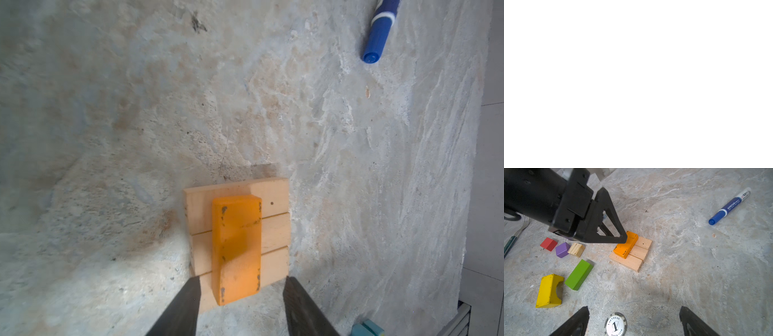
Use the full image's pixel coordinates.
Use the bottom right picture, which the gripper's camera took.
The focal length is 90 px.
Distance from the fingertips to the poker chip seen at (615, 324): 9.8 centimeters.
